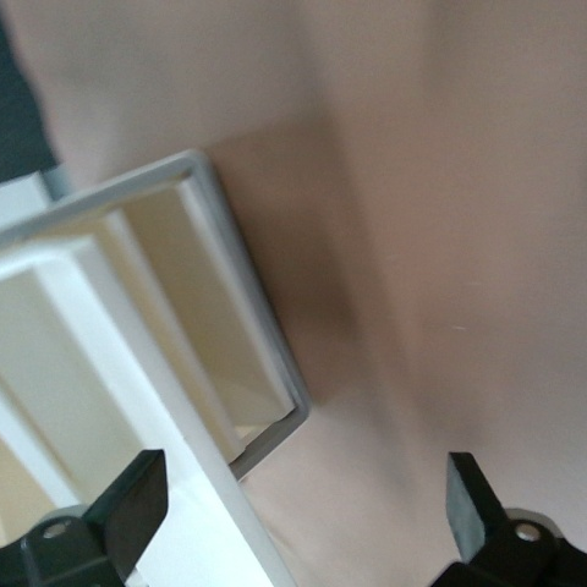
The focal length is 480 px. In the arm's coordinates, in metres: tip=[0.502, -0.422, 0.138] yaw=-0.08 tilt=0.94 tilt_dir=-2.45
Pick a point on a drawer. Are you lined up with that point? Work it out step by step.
Drawer: pixel (204, 380)
Going straight down, the gripper lands at: (512, 287)
Error right in the image ≈ -0.210 m
Error up in the image ≈ -0.167 m
Image right, in the arm's axes = (cos(yaw), sin(yaw)) = (cos(-0.08), sin(-0.08)) = (0.997, -0.080)
Image up, in the arm's axes = (-sin(yaw), cos(yaw)) = (0.080, 0.997)
Move = error right · image right + error up · image up = -0.210 · (0.997, -0.080) + (-0.167) · (0.080, 0.997) = (-0.223, -0.150) m
Goal = tip + move = (0.502, -0.422) + (-0.223, -0.150) = (0.279, -0.572) m
Length of the move = √((-0.223)² + (-0.150)²) = 0.269 m
Lined up (within 0.02 m)? 0.269 ≥ 0.02, so no
